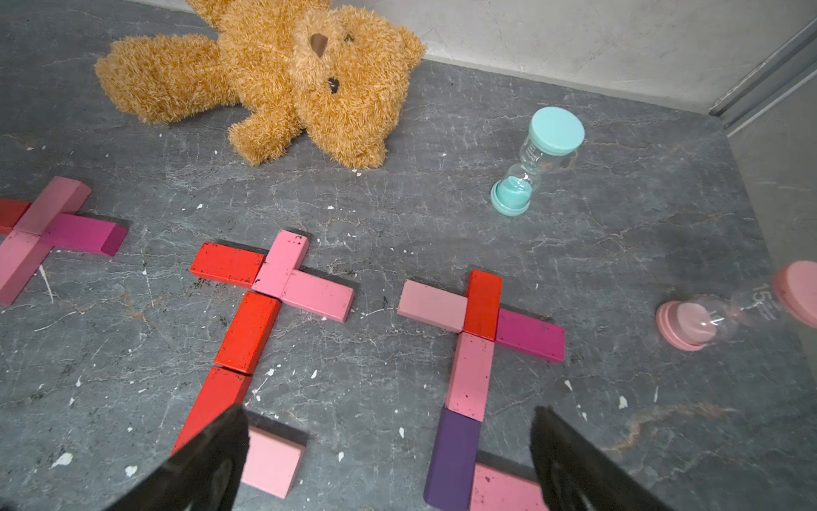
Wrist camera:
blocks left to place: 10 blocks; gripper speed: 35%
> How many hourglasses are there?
There are two hourglasses.
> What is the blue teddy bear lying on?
The teddy bear is golden-brown, not blue, and it is lying on the floor.
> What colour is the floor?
Dark grey
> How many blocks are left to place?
10 blocks
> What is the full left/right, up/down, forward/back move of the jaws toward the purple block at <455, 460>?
Right 1.8 inches, down 5.3 inches, forward 2.6 inches
